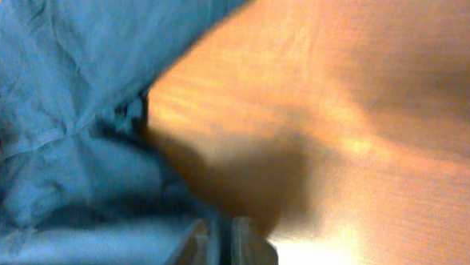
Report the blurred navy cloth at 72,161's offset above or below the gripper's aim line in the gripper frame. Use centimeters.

8.3 cm down

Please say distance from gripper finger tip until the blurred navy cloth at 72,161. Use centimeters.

about 29.2 cm

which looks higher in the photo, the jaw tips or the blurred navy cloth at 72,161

the blurred navy cloth at 72,161

